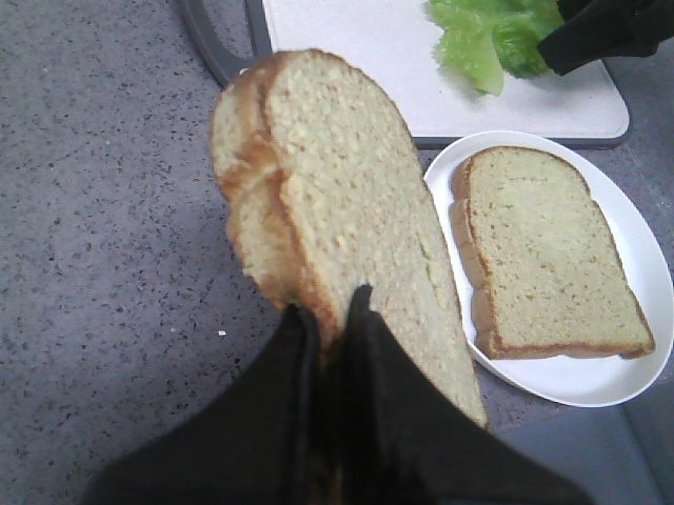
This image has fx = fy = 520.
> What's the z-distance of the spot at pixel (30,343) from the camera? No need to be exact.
23 centimetres
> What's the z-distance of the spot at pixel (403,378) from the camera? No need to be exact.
9 centimetres
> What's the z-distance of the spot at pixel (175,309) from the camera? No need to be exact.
26 centimetres
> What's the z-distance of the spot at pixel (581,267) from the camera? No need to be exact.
32 centimetres
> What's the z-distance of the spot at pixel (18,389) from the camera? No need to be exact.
22 centimetres
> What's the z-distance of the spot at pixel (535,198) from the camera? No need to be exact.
34 centimetres
